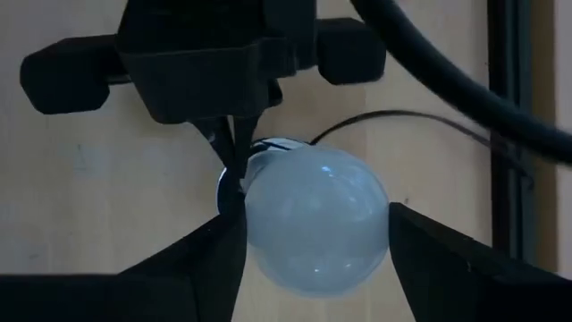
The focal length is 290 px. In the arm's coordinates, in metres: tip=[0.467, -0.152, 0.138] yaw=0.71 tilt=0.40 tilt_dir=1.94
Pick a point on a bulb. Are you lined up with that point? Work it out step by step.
Bulb: pixel (318, 204)
Spot straight below the gripper: (316, 211)
Offset right in the picture ≈ 0.000 m
Offset up in the picture ≈ 0.003 m
Picture right, in the arm's axes = (cos(yaw), sin(yaw)) = (cos(0.71), sin(0.71)) = (0.758, 0.652)
Picture up, in the arm's axes = (-sin(yaw), cos(yaw)) = (-0.652, 0.758)
Move = offset right × picture right + offset up × picture up = 0.000 × (0.758, 0.652) + 0.003 × (-0.652, 0.758) = (-0.002, 0.002) m
Goal = tip + move = (0.467, -0.152) + (-0.002, 0.002) = (0.465, -0.150) m
Length of the move = √((-0.002)² + 0.002²) = 0.003 m
Lined up (within 0.02 m)? 0.003 < 0.02, so yes
